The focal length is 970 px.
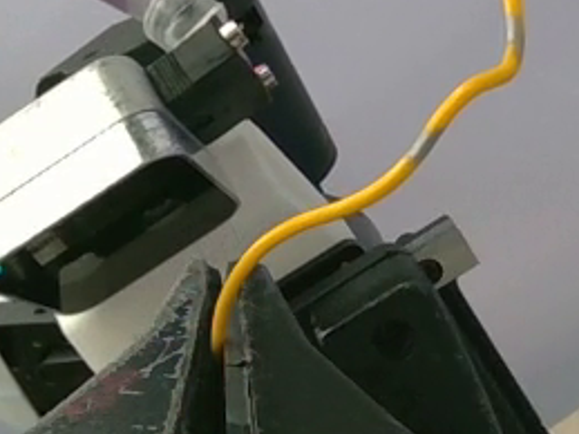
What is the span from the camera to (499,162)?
2.428 ft

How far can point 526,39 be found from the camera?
717mm

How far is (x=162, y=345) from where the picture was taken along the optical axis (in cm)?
10.6

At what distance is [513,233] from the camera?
2.478 feet

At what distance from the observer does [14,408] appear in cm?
36.2

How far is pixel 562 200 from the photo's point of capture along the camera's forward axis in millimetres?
750

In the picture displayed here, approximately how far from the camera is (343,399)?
92mm
